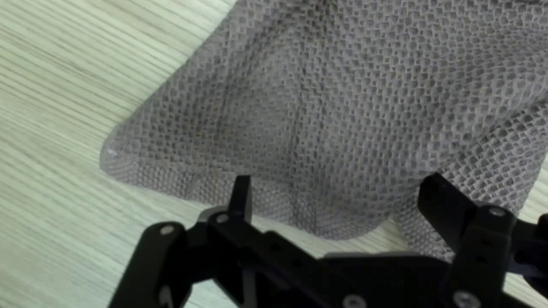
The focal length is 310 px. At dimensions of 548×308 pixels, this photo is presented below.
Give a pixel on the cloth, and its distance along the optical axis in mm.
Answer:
(321, 111), 176 mm

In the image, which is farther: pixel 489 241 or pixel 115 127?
pixel 115 127

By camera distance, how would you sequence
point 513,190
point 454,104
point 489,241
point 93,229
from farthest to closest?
point 93,229, point 513,190, point 454,104, point 489,241

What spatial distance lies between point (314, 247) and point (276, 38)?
0.408 feet

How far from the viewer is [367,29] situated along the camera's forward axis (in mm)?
165

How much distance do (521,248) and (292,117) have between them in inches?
4.56

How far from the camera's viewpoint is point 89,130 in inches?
7.25

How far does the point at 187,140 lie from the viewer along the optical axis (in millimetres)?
177

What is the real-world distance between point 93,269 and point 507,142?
24.7cm

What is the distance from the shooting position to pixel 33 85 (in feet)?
0.594

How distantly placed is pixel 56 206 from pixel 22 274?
0.048 meters

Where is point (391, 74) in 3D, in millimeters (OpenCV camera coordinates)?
(60, -40, 164)

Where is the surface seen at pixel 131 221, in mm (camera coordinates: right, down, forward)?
(-88, 43, 189)

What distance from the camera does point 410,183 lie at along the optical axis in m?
0.149

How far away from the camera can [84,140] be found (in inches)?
7.27

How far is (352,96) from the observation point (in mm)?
170

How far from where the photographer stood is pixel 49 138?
0.184 meters

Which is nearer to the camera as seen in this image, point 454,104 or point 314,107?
point 454,104
